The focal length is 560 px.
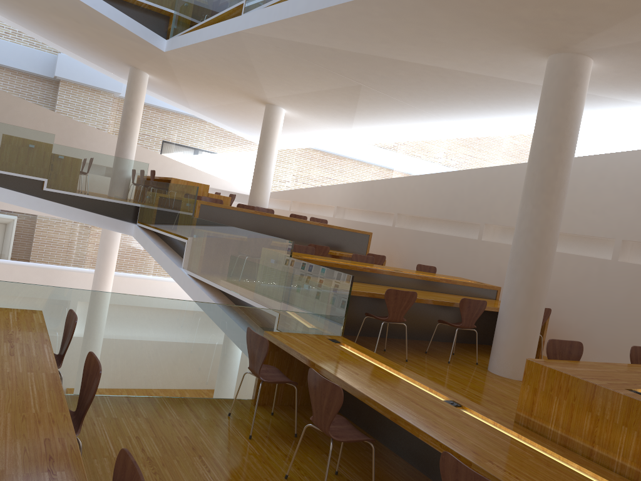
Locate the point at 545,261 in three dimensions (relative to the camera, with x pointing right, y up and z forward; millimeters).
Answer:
(2223, -207, 5485)

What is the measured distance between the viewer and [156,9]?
33.2 feet

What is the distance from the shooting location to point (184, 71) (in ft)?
36.4

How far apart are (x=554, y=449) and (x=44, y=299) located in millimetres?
3362

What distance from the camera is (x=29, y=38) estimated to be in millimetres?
13102

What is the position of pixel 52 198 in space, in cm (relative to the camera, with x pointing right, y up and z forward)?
(-469, 73, 973)

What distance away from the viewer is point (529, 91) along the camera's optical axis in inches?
277

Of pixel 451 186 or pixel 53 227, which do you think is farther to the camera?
pixel 53 227

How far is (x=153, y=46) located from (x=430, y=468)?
8.99 m

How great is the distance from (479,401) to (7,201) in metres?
8.22

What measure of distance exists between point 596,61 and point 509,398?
11.2 feet

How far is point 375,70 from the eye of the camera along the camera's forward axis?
25.2 feet

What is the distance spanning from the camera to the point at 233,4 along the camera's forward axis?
7922mm

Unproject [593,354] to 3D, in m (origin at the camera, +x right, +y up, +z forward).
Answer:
(3.32, -1.39, 6.75)

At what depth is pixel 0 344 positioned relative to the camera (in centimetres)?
295

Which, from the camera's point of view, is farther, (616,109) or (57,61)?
(57,61)

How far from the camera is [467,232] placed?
9.12m

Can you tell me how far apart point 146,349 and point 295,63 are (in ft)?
17.9

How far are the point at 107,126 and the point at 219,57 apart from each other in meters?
6.21

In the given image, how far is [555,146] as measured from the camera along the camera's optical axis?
17.9 feet

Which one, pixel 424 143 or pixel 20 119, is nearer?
pixel 424 143

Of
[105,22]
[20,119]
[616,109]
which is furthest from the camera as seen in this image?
[20,119]

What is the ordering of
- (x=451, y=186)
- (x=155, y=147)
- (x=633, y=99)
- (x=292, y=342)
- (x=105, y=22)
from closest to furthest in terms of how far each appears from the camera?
(x=292, y=342)
(x=633, y=99)
(x=451, y=186)
(x=105, y=22)
(x=155, y=147)
